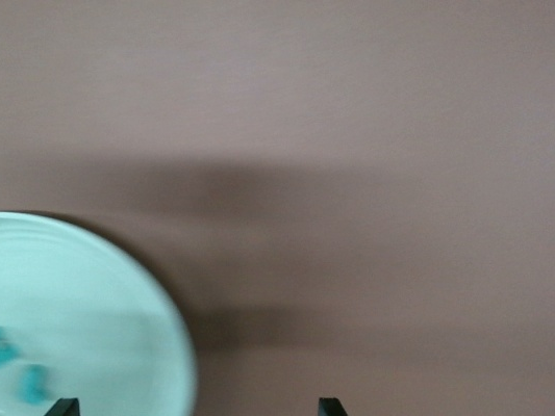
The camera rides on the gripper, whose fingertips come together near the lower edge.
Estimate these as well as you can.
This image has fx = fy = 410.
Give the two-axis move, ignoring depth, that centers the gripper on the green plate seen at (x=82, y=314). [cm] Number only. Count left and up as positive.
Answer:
+7.9, +1.7
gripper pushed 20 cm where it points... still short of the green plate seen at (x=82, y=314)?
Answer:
no
